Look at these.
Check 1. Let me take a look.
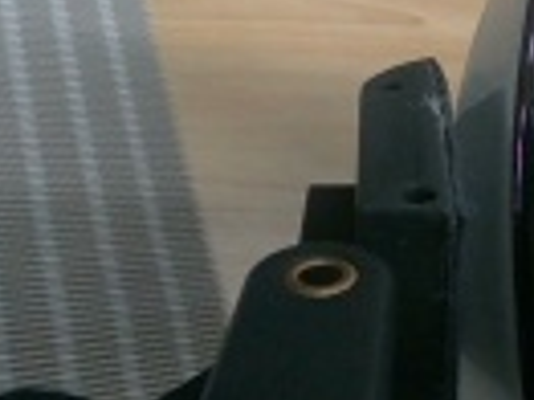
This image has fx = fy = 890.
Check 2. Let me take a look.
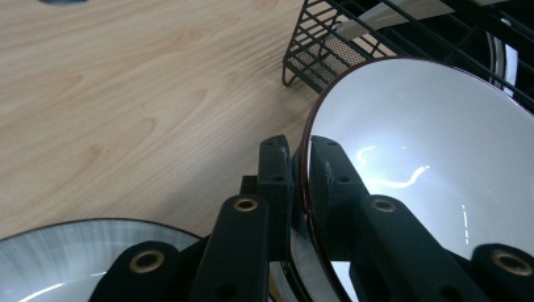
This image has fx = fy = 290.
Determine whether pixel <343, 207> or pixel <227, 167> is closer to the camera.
pixel <343, 207>
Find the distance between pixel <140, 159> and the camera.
19.3 centimetres
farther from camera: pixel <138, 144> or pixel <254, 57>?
pixel <254, 57>
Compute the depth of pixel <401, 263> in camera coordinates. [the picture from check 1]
8.1 centimetres
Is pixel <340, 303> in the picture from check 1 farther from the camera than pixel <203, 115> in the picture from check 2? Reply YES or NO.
NO
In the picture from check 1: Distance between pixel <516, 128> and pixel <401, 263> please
2.5 centimetres
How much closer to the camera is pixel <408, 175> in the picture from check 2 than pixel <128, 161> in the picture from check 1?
5.1 centimetres
